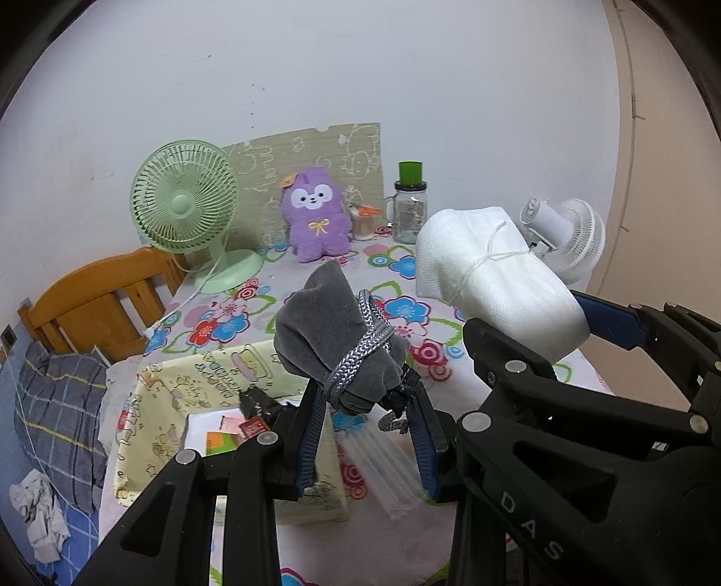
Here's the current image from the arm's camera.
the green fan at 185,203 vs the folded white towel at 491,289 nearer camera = folded white towel
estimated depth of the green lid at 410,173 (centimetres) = 53
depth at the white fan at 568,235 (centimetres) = 62
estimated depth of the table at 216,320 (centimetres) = 45
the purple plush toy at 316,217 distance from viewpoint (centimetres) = 55
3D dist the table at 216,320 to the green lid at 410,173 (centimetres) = 48
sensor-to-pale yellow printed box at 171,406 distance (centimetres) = 25
